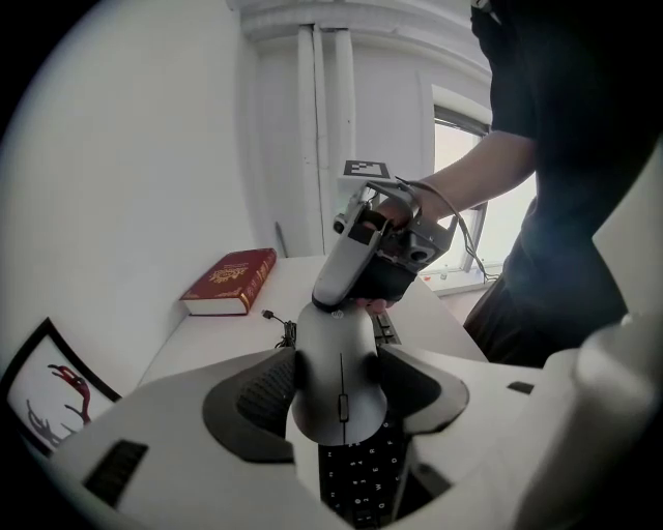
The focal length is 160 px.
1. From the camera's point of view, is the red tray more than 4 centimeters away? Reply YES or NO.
not found
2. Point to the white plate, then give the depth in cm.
white plate not found
